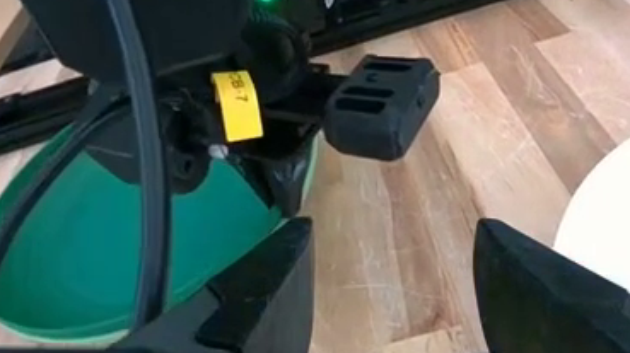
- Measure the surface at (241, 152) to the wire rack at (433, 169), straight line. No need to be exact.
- not found
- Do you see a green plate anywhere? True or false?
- true
